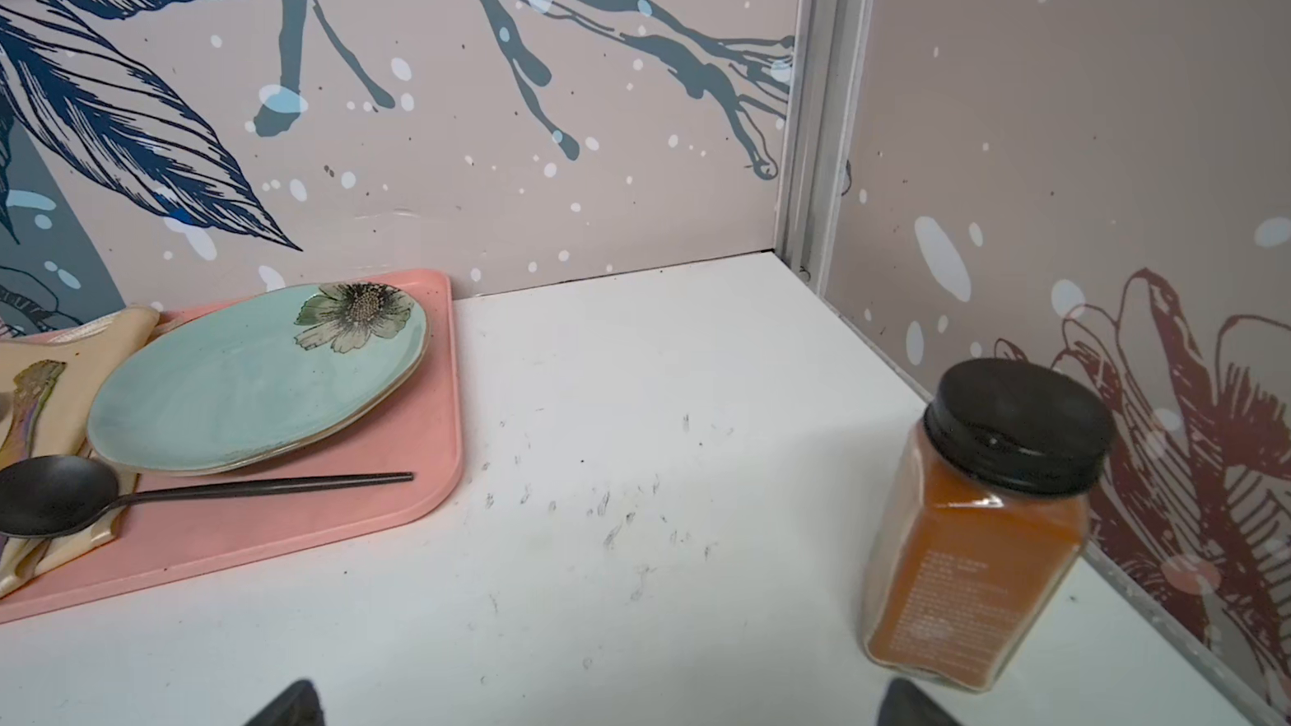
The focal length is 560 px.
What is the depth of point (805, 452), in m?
0.298
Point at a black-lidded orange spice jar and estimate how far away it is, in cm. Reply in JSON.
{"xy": [981, 538], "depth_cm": 16.0}
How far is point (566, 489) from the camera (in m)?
0.288
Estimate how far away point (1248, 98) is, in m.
0.211
